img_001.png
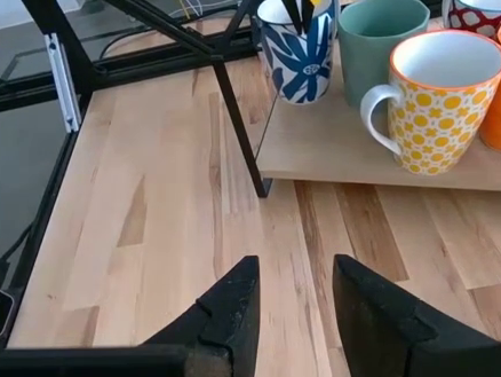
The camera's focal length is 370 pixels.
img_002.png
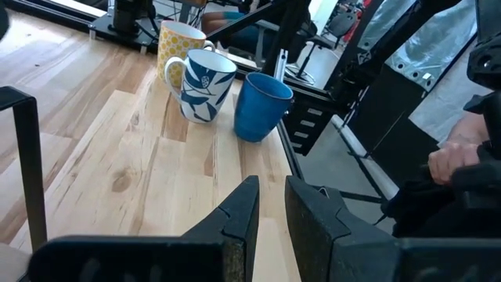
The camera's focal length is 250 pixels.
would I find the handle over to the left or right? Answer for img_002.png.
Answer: Left
